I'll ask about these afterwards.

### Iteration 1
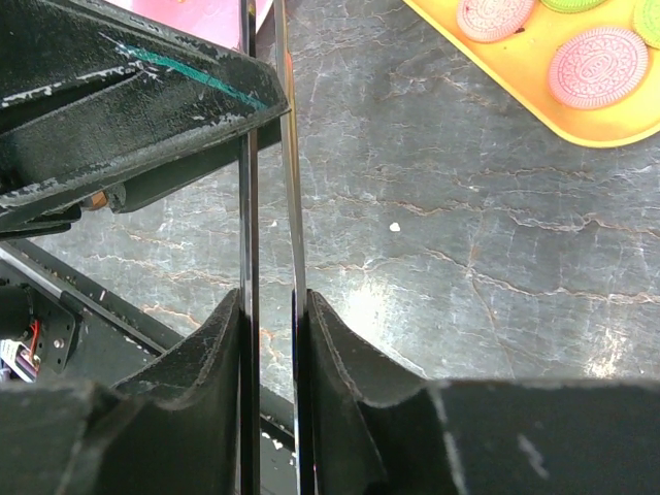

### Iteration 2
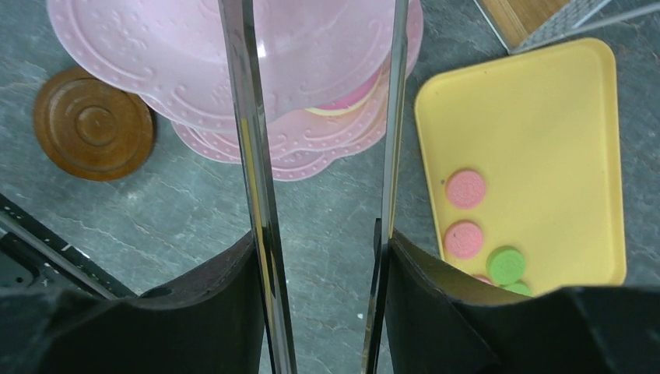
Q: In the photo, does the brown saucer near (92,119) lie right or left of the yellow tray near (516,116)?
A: Left
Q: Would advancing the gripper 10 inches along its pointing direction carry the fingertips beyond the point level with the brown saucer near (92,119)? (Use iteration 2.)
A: Yes
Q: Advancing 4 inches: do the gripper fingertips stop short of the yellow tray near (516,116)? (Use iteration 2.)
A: Yes
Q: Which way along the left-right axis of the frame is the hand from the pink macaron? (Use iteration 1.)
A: Left
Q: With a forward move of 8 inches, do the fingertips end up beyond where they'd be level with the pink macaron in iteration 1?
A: Yes
